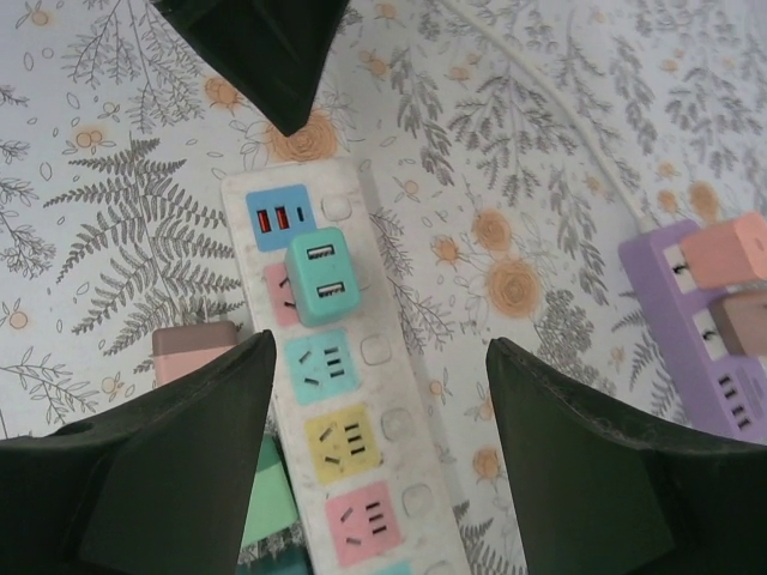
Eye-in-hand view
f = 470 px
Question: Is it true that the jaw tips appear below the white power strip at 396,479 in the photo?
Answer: Nope.

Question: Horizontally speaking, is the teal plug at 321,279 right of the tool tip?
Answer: nope

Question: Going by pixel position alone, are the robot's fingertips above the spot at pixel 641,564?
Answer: Yep.

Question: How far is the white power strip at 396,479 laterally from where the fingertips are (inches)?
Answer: Approximately 0.3 in to the right.

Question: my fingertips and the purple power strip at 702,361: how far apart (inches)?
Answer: That's about 10.9 in.

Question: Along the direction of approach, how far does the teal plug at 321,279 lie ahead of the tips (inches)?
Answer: It's 2.3 in.

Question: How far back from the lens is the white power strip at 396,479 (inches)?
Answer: The depth is 9.9 in.

